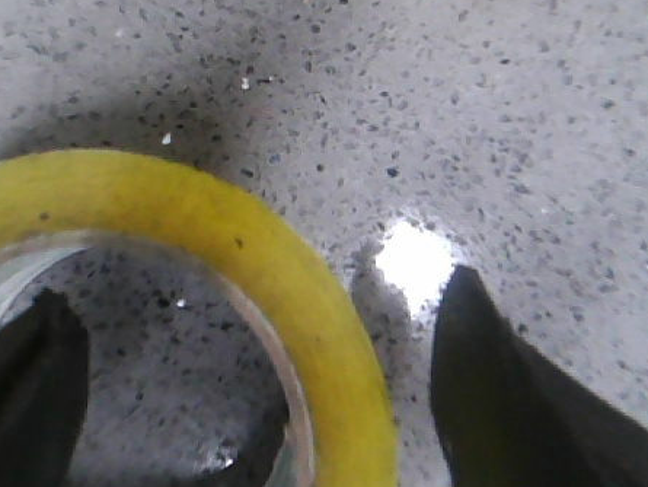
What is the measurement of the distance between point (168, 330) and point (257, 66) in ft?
0.227

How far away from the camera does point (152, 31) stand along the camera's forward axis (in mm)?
175

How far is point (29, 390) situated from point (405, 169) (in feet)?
0.368

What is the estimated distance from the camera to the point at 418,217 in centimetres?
17.9

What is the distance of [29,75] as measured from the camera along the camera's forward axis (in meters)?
0.173

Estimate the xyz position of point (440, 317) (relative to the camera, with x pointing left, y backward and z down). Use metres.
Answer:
(-0.019, -0.119, 0.012)

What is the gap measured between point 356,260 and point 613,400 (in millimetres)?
71

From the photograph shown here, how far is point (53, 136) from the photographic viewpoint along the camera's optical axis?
17.3 cm

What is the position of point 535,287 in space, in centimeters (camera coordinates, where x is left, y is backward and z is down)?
(-5.2, -18.1, 1.1)

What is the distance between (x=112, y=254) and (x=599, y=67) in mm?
130

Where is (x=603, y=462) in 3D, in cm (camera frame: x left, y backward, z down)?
(-2.8, -7.7, 2.2)

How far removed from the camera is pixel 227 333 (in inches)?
6.96

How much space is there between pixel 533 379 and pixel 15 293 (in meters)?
0.128

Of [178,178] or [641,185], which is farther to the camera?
[641,185]

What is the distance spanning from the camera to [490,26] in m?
0.180

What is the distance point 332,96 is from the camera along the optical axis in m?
0.178

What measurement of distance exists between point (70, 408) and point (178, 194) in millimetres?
42

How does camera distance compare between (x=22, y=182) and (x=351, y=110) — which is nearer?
(x=22, y=182)

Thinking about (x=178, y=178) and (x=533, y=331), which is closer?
(x=178, y=178)

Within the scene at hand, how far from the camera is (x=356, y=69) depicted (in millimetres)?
178

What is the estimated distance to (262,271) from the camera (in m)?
0.129
